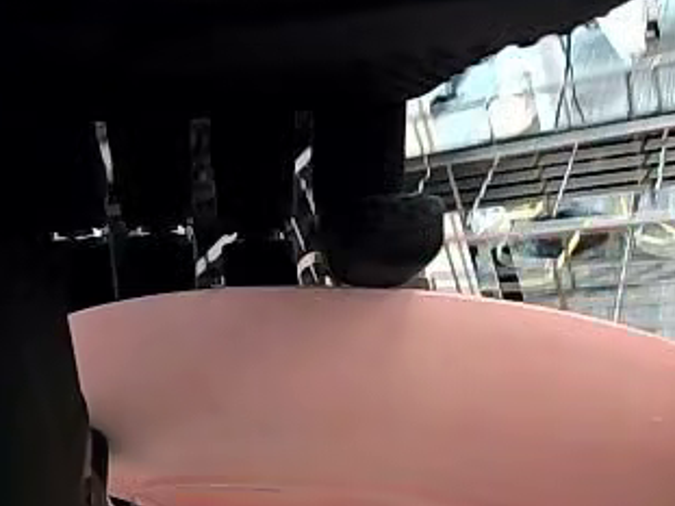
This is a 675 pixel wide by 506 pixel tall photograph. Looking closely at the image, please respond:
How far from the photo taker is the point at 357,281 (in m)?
0.102

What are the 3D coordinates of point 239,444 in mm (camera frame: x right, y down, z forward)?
(-14, 27, 91)

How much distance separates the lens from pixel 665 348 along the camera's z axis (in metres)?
0.100

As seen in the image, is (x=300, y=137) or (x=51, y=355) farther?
(x=300, y=137)

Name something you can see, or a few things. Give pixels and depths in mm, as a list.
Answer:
- pink dish (428,418): 93 mm

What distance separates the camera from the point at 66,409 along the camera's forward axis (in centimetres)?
6.4

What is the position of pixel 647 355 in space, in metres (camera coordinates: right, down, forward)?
(0.042, 0.014, 0.098)

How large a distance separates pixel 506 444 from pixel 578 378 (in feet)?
0.043

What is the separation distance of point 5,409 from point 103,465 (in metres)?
0.037

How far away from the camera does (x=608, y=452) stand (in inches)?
3.95

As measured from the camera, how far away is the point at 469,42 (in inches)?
2.56

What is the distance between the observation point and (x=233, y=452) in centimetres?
9.1

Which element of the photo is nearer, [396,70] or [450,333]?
[396,70]

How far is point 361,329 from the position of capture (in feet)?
0.294

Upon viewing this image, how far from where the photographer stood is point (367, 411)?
92mm

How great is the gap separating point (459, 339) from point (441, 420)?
0.012 meters
